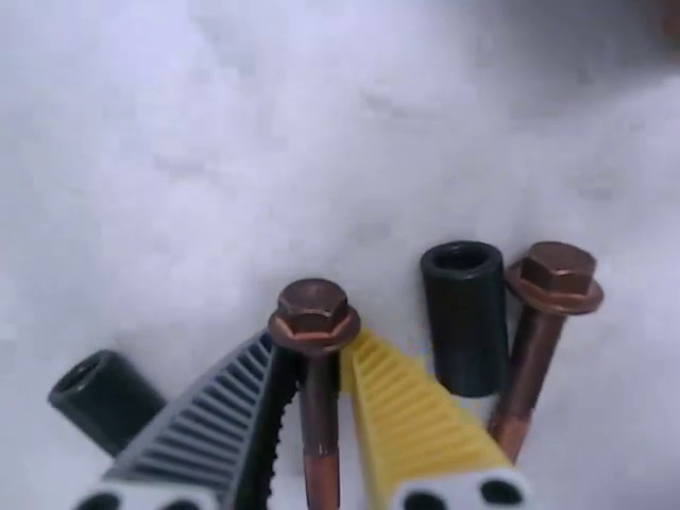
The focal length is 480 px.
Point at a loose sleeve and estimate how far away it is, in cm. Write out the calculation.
Position in the image: (465, 318)
Opposite edges: (459, 240), (475, 398)
Span in pixels = sqrt((475 - 459)^2 + (398 - 240)^2) = 159 px
Actual span ≈ 3.8 cm
Depth = focal length * actual span / span in pixels = 480 * 3.8 / 159 = 11.5 cm
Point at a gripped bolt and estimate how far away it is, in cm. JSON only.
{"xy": [313, 318], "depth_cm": 9.8}
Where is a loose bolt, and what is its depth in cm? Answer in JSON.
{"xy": [545, 329], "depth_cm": 11.3}
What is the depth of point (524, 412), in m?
0.126
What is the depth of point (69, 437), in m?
0.143
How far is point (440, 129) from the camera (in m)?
0.101
